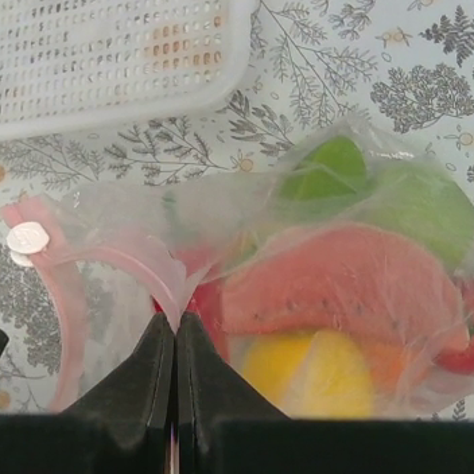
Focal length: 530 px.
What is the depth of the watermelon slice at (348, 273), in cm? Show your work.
Real size ≈ 6.3 cm
Opposite edges: (344, 331), (352, 224)
Apparent size = √((352 - 344)² + (331 - 224)²) = 107 px
Depth = focal length × real size / apparent size = 530 × 6.3 / 107 = 31.2 cm
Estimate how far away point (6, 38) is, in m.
0.537
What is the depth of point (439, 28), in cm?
39.6
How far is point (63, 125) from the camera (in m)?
0.375
